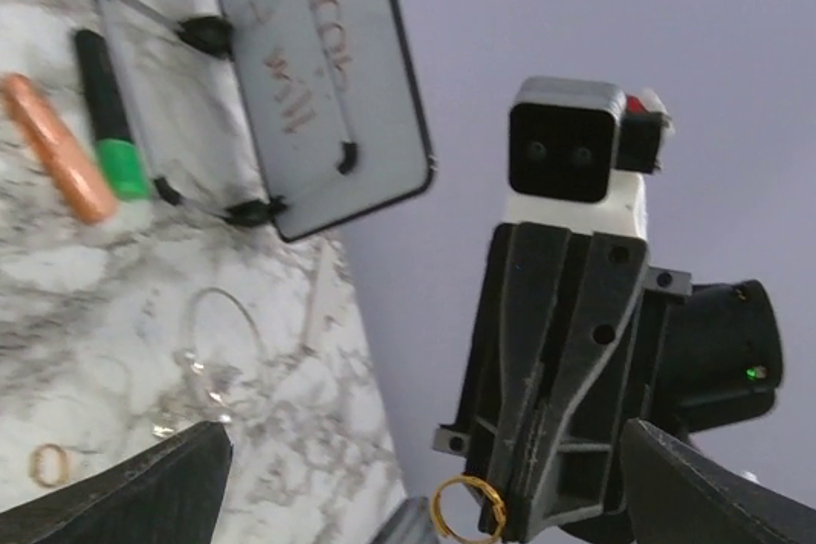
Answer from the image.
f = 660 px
Question: If the green-and-black marker at x=110, y=115 had to be moved to sit on the centre marker, should it go left or right?
[a] left [b] right
Answer: b

Question: Moving sideways, through which edge could the green-and-black marker at x=110, y=115 leave the frame after the shorter trip: right or left?
[a] right [b] left
Answer: b

